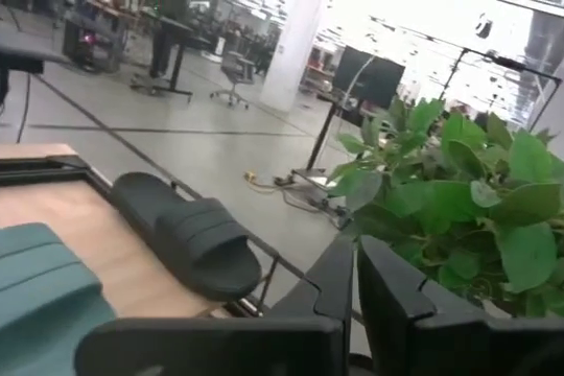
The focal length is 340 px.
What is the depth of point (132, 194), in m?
0.42
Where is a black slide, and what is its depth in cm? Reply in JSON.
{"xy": [193, 235], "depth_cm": 35.6}
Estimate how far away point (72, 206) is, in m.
0.62
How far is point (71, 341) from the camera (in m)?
0.23
